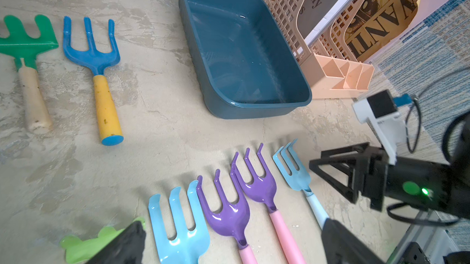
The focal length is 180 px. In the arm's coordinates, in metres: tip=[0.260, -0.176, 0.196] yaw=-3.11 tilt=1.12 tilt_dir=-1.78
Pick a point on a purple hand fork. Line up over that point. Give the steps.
Purple hand fork: pixel (229, 221)
Going straight down, the gripper lands at: (176, 247)
Gap right in the image: about 0.070 m
Gap up in the image: about 0.030 m
Image right, in the arm's axes = (cos(yaw), sin(yaw)) = (cos(-3.11), sin(-3.11)) = (-1.000, -0.032)
Image up, in the arm's axes = (-sin(yaw), cos(yaw)) = (0.032, -1.000)
Move = gap right * image right + gap up * image up = 0.070 * (-1.000, -0.032) + 0.030 * (0.032, -1.000) = (-0.069, -0.032) m
Target = tip + move = (0.260, -0.176) + (-0.069, -0.032) = (0.191, -0.208) m
Length of the move = sqrt((-0.069)^2 + (-0.032)^2) = 0.076 m
Lined up already (within 0.02 m)? 0.076 >= 0.02, so no
